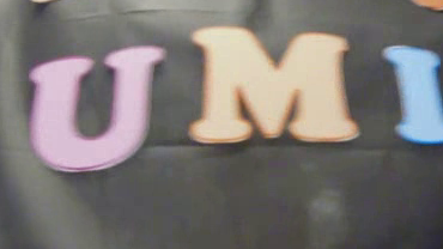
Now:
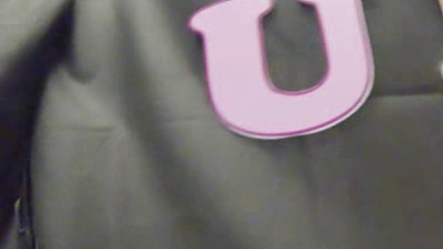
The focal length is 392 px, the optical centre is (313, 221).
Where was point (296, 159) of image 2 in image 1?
[85, 188]
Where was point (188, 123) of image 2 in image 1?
[15, 152]
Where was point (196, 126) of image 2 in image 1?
[21, 155]
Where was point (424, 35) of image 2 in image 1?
[193, 98]
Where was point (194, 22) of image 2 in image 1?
[34, 74]
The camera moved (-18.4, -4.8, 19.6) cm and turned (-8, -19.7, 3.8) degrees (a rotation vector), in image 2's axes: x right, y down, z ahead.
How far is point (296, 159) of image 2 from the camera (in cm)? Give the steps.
Same point in image 1: (85, 188)
Lens distortion: too large to triangulate
Estimated depth ≈ 56.1 cm
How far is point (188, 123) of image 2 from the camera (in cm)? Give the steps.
Same point in image 1: (15, 152)
Lens distortion: too large to triangulate
Estimated depth ≈ 57.2 cm
